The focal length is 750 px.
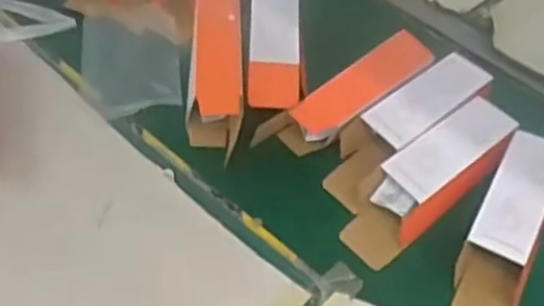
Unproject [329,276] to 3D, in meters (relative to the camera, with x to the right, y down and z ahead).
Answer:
(0.060, 0.130, 0.786)

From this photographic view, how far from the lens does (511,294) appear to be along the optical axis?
2.600ft

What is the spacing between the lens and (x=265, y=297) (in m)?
0.766

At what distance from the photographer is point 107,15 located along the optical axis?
1037 mm

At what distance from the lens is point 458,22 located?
3.356ft

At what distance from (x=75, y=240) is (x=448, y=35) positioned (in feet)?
1.827

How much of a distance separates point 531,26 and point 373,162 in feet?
1.186

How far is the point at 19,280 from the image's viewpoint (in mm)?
770

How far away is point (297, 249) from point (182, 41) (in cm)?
36.2

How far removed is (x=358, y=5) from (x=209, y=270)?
52.1 cm

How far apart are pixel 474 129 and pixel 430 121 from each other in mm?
52

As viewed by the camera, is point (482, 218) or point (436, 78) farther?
point (436, 78)

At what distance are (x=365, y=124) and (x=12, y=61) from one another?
45.4 centimetres

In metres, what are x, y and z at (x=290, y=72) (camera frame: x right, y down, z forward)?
(0.023, -0.099, 0.922)

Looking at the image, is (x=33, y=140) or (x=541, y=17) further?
(x=541, y=17)

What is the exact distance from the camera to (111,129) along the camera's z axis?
35.35 inches

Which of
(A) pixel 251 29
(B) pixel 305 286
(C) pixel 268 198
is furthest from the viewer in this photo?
(A) pixel 251 29

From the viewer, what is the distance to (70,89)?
93.7cm

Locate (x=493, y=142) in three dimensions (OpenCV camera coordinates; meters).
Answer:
(0.257, -0.012, 0.878)

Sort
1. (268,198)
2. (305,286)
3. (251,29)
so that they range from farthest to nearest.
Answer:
(251,29) → (268,198) → (305,286)

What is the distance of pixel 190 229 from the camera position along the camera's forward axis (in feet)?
2.635

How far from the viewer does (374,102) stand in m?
0.889

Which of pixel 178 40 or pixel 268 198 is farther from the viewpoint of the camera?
pixel 178 40
